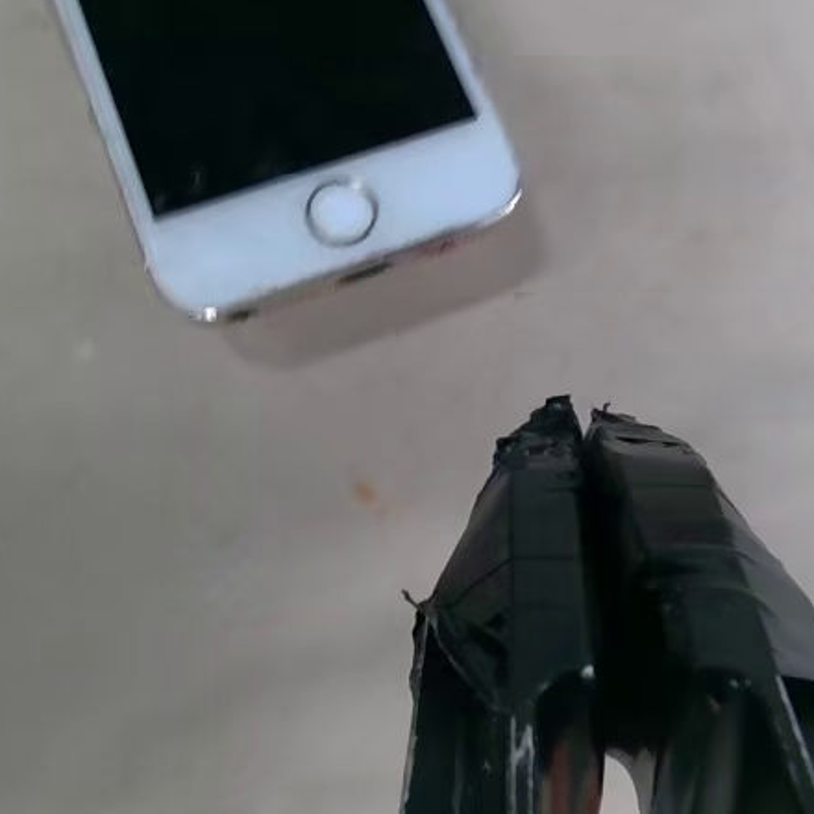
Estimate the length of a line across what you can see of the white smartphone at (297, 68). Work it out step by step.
True span ~ 5.8 cm
Opposite edges: (104, 141), (449, 11)
Apparent span = sqrt((449 - 104)**2 + (141 - 11)**2) = 369 px
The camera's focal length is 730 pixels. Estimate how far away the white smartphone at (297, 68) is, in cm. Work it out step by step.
Distance = focal length * true span / apparent span = 730 * 5.8 / 369 = 11.5 cm
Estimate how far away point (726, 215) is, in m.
0.135
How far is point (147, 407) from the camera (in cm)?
11.5
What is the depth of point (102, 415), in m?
0.114
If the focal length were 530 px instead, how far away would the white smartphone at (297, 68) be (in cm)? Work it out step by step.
Distance = focal length * true span / apparent span = 530 * 5.8 / 369 = 8.3 cm
